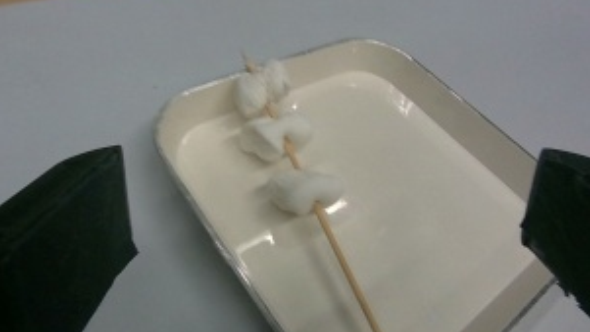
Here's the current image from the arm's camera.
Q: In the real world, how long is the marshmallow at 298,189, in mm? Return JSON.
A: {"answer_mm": 30}
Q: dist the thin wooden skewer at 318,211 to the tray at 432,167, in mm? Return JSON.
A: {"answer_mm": 72}
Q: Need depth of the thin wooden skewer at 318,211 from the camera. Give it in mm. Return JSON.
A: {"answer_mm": 174}
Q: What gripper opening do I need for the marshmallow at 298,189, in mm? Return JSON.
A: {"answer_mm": 17}
